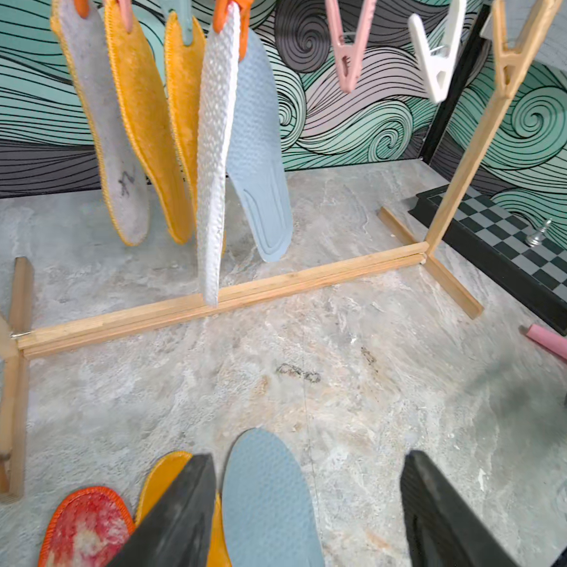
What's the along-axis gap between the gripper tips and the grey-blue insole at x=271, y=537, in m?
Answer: 0.102 m.
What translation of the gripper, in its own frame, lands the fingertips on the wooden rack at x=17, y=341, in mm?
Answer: Measured from the fingertips in the gripper's frame, the wooden rack at x=17, y=341 lies 295 mm to the left, 116 mm down and 209 mm forward.
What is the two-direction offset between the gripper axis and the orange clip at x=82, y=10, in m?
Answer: The alignment correction needed for the orange clip at x=82, y=10 in the end effector's frame is 0.161 m to the left and 0.144 m up.
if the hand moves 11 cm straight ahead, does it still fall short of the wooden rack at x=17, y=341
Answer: yes
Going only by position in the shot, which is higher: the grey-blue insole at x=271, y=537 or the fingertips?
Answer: The fingertips are higher in the shot.
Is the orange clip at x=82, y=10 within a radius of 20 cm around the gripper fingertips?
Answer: no
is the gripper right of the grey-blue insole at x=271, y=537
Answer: yes
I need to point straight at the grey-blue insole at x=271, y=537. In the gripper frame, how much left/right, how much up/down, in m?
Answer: Go 0.031 m to the left and 0.236 m down.
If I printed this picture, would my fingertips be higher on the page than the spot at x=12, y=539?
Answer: Yes.
